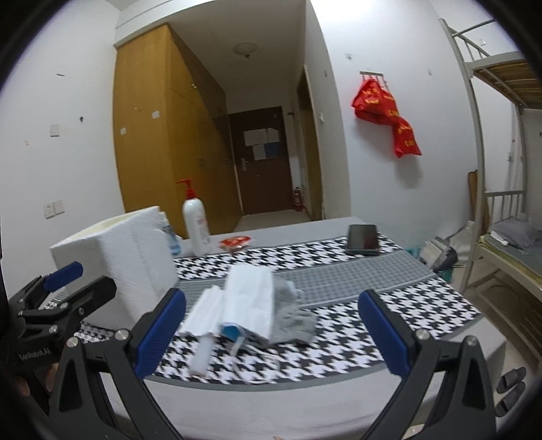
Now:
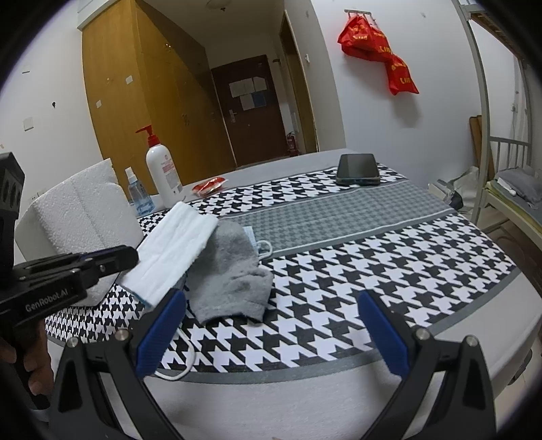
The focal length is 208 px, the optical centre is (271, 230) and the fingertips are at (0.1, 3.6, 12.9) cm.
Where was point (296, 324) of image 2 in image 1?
[320, 352]
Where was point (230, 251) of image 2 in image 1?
[278, 299]
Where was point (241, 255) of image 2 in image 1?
[285, 302]
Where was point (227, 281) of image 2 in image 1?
[281, 319]
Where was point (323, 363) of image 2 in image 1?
[339, 375]
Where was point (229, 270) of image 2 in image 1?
[278, 313]
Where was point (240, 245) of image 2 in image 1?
[285, 295]
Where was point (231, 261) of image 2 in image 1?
[279, 306]
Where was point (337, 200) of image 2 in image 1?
[345, 268]
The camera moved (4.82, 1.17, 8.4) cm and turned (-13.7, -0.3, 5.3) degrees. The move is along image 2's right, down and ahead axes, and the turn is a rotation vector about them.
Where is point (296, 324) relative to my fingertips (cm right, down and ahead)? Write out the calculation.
In image 1: (320, 352)
Lens distortion: too large to triangulate
Depth ≈ 14.1 cm
Right of the camera ≈ 1.8 cm
Down from the camera ≈ 6.9 cm
From the fingertips = (right, down, depth) - fingertips = (1.8, 6.9, 14.1) - (0.1, 3.6, 12.9) = (1.7, 3.3, 1.2) cm
Would the fingertips close on that exact spot? no
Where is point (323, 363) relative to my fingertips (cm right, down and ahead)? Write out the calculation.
In image 1: (339, 375)
Lens distortion: too large to triangulate
Depth ≈ 11.0 cm
Right of the camera ≈ 3.3 cm
Down from the camera ≈ 8.5 cm
From the fingertips = (right, down, depth) - fingertips = (3.3, 8.5, 11.0) - (0.1, 3.6, 12.9) = (3.2, 4.9, -1.9) cm
Would the fingertips close on that exact spot? no
